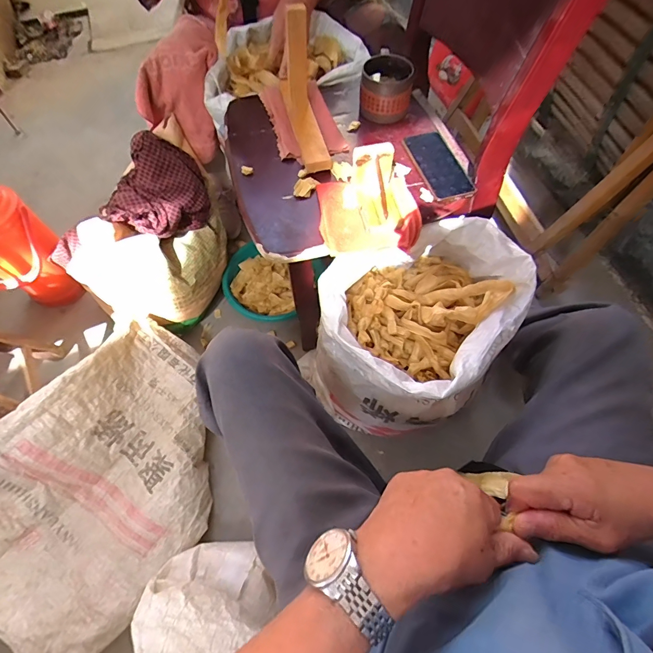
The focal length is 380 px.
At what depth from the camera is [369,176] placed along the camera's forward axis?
59.8 centimetres

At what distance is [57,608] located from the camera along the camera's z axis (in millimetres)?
685

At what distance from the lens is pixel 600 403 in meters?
0.496

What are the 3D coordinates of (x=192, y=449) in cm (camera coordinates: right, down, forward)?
(-28.5, 26.2, 80.8)

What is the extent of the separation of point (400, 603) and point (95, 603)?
74.4 centimetres

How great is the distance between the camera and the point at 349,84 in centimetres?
79.9

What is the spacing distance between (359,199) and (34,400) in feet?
2.336

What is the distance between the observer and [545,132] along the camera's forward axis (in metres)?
1.093

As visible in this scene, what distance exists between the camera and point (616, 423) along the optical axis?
0.478m

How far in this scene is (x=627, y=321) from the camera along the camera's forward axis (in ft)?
1.777

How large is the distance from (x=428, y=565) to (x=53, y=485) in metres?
0.827

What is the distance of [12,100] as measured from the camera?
140.8cm

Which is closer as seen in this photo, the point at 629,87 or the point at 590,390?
the point at 590,390

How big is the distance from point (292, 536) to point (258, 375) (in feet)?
0.576

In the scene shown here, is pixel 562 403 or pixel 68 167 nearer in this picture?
pixel 562 403

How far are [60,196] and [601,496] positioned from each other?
1.587 meters

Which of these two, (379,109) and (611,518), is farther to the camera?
(379,109)

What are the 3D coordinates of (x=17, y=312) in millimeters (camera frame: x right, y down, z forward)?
(-925, -43, 1135)

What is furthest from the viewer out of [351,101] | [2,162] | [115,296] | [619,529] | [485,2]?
[2,162]

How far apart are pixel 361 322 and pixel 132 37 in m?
1.903

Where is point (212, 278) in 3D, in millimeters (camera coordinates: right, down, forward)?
(-282, -119, 938)

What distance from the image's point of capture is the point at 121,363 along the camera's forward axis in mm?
819

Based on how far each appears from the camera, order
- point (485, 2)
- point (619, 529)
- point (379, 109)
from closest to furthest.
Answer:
point (619, 529) → point (485, 2) → point (379, 109)
